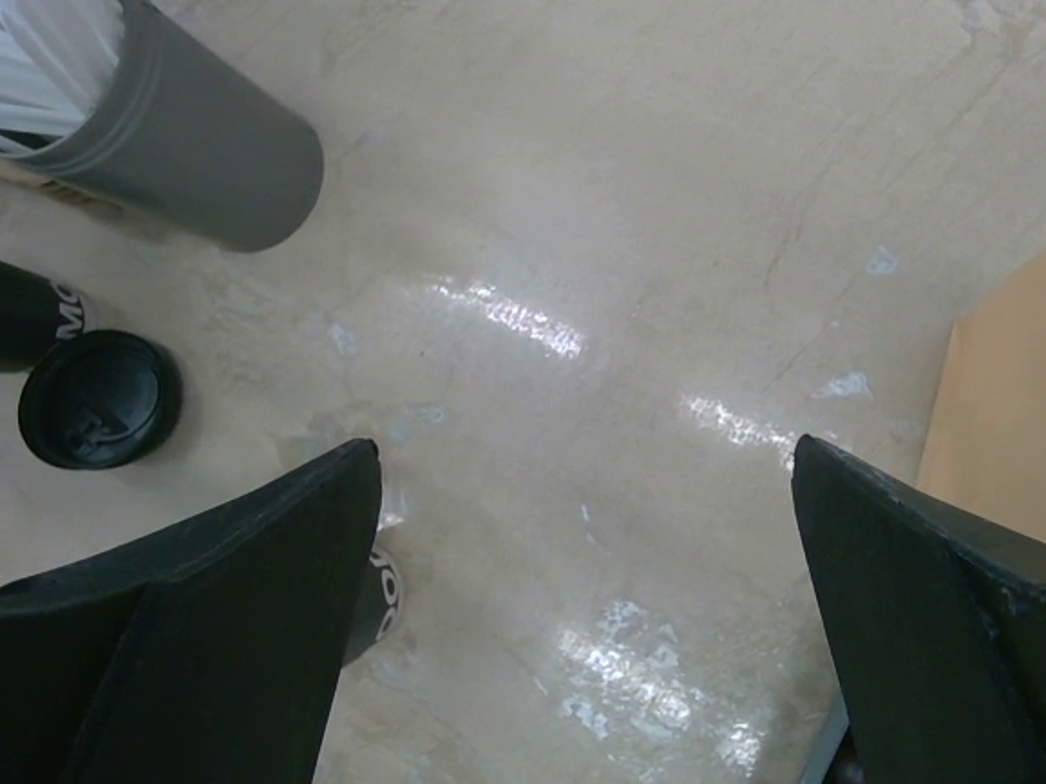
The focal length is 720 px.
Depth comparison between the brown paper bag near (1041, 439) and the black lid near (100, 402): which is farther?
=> The black lid
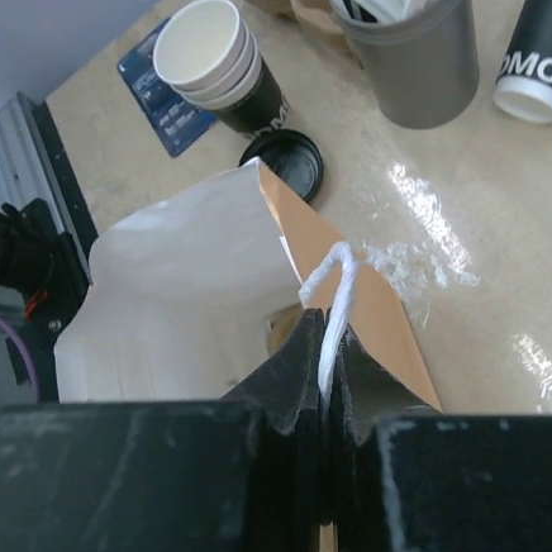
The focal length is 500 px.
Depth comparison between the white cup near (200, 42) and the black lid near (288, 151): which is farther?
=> The black lid
